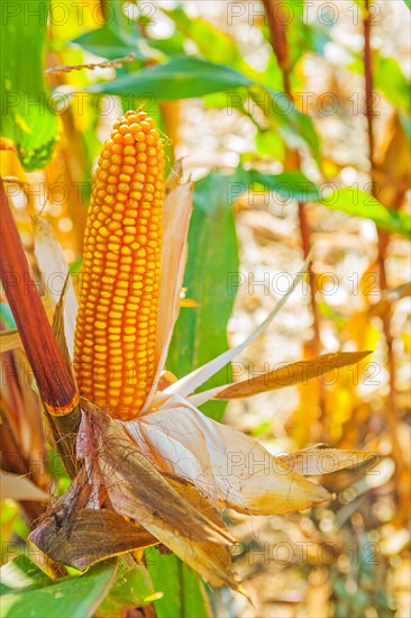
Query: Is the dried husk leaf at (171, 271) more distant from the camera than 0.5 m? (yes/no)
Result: yes
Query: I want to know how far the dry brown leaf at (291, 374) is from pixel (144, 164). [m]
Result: 0.153
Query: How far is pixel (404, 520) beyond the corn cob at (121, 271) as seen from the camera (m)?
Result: 0.546
